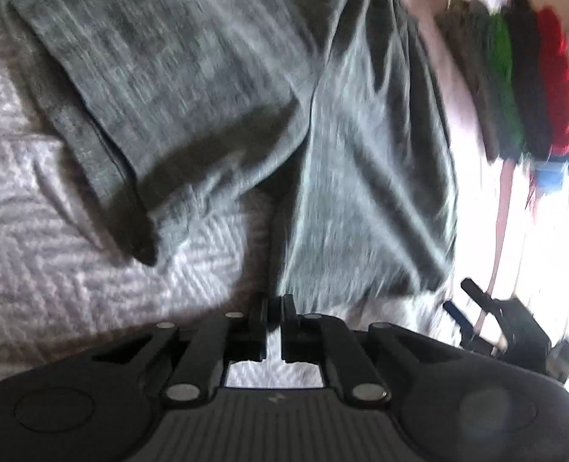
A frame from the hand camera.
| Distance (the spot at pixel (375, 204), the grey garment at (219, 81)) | 153 mm |
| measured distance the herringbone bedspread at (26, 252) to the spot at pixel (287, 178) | 134 mm |
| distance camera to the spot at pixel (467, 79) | 434 mm |
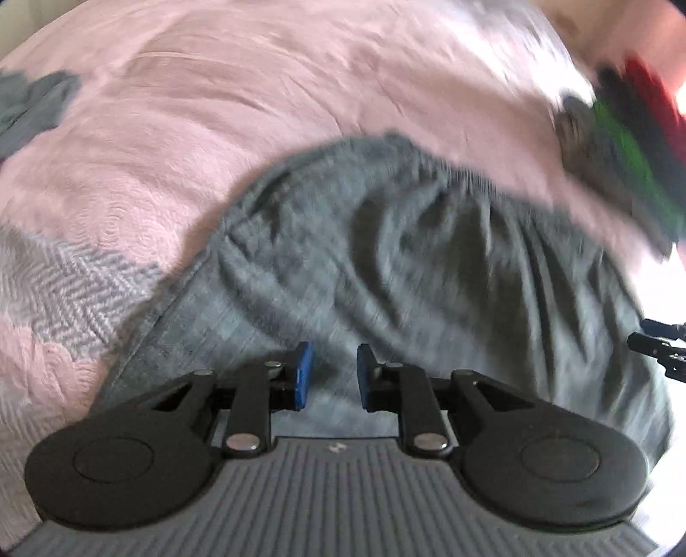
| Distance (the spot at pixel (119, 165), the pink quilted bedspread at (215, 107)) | 100 mm |
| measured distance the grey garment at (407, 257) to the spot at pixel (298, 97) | 192 mm |
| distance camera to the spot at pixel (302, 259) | 195 mm |
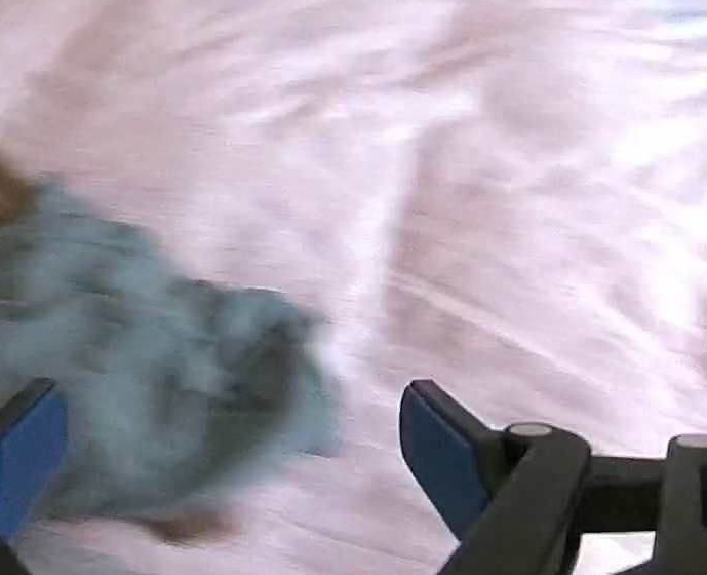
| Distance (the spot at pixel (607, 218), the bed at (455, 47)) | 230 mm |
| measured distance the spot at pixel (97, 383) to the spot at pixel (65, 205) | 133 mm |
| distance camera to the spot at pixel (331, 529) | 439 mm |
